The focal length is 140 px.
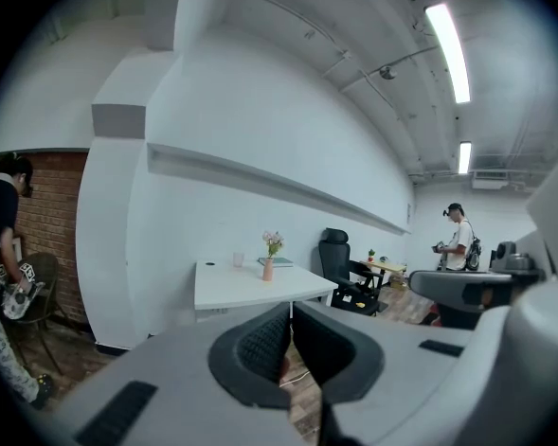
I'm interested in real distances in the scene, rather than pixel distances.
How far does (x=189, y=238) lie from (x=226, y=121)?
0.882 meters

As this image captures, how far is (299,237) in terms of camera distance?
4.740 feet

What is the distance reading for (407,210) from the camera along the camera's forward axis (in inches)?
127.65

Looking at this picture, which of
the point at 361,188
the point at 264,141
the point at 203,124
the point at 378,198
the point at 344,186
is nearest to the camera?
the point at 203,124

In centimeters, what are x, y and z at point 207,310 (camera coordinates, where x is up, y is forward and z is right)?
(-35.7, 50.4, -29.9)

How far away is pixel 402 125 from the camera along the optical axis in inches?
73.16

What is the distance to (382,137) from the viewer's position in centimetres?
228.3

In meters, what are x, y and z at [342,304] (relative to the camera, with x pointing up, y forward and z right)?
(-0.795, 1.189, 0.611)

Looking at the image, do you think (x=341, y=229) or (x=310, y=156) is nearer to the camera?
(x=310, y=156)

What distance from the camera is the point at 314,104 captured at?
51.71 inches

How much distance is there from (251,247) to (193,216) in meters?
0.516

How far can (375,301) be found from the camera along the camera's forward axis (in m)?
1.227

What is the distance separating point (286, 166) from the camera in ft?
3.788

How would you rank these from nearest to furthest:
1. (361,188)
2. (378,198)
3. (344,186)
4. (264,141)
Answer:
(264,141) < (344,186) < (361,188) < (378,198)

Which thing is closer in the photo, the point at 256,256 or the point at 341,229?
the point at 256,256

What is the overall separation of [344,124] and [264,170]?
143.2cm

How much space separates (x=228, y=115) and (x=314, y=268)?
167.2cm

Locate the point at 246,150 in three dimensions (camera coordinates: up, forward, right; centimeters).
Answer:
(53.5, 98.1, -23.9)

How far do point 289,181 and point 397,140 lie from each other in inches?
120.31

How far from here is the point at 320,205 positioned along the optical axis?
1.584 m

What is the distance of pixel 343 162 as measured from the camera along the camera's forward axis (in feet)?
5.098

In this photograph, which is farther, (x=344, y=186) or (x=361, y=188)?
(x=361, y=188)

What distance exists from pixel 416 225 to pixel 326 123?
474.8cm
